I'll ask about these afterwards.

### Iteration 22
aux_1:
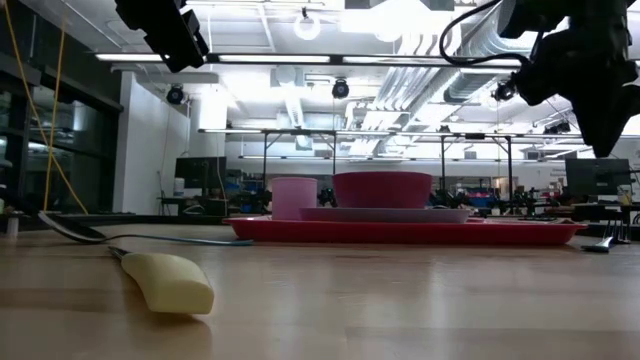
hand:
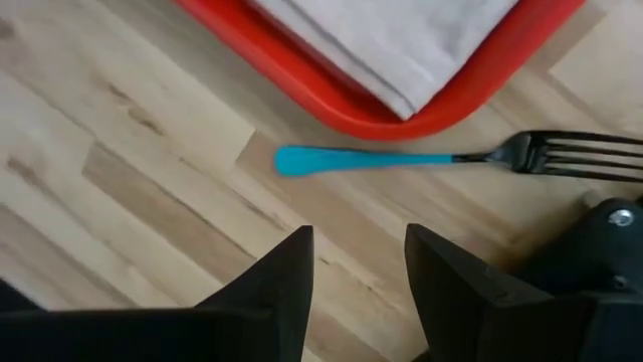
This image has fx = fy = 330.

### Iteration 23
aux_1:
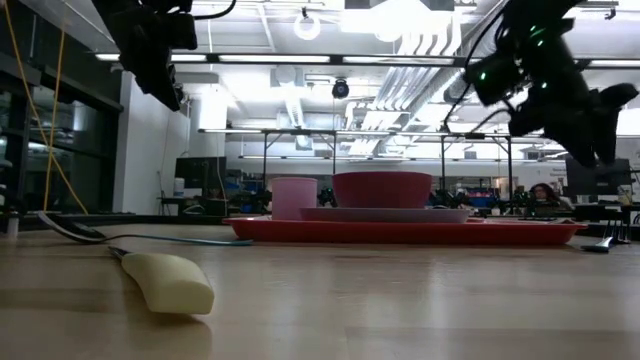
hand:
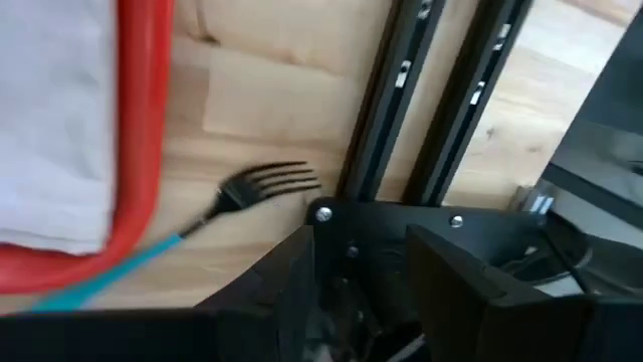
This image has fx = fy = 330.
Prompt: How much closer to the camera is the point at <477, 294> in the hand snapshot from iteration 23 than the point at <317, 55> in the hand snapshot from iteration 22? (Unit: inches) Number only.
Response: 4.9

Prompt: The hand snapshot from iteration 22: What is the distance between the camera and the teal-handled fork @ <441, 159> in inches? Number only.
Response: 7.8

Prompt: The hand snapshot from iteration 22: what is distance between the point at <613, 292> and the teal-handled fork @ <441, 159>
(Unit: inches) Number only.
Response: 4.4

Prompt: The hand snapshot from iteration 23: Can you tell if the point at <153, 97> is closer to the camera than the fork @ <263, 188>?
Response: yes

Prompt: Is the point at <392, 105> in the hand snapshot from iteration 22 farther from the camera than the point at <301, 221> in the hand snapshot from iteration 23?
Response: no

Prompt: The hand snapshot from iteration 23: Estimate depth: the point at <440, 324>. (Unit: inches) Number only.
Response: 3.0

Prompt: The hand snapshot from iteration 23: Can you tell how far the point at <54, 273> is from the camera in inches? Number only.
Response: 6.6

